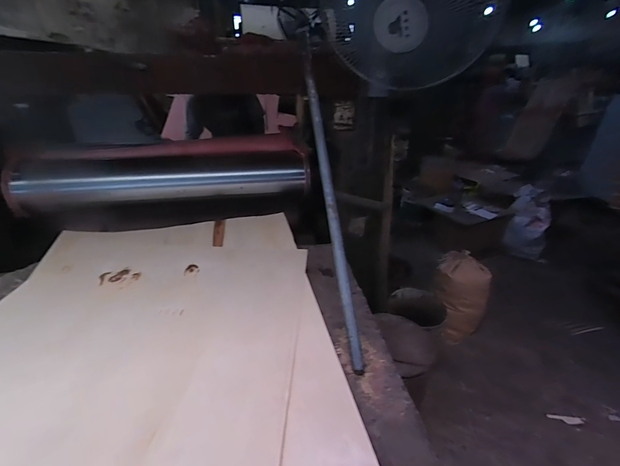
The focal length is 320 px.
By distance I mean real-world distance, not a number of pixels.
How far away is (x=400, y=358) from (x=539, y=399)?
3.143 ft

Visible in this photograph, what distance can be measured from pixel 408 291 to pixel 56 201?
1.865 meters

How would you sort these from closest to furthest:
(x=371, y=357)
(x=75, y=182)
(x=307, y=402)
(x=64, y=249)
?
(x=307, y=402) < (x=371, y=357) < (x=64, y=249) < (x=75, y=182)

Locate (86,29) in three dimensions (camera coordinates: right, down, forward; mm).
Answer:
(-718, -654, 1017)

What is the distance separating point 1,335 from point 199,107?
6.211 ft

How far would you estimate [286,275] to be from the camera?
1045 mm

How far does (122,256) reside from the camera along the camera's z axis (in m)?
1.125

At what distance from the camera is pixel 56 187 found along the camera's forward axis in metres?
1.275

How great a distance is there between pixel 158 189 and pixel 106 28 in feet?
2.014

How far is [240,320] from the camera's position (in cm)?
88.7

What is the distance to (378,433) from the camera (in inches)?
27.29

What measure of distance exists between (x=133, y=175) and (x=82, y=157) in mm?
186

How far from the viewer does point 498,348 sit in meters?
1.995

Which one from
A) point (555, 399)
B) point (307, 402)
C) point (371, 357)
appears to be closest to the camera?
point (307, 402)

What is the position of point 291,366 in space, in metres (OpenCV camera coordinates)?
(-0.045, 0.316, 0.749)

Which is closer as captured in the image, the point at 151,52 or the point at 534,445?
the point at 151,52

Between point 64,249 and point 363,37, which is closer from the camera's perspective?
point 363,37

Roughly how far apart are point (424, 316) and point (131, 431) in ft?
5.229

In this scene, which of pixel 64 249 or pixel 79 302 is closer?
pixel 79 302

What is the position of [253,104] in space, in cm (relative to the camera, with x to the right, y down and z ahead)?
(-40.5, -91.4, 225.7)

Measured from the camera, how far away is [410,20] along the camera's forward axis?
0.709 metres

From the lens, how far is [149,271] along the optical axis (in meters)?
1.049

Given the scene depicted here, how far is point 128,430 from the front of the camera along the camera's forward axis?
61.1 centimetres
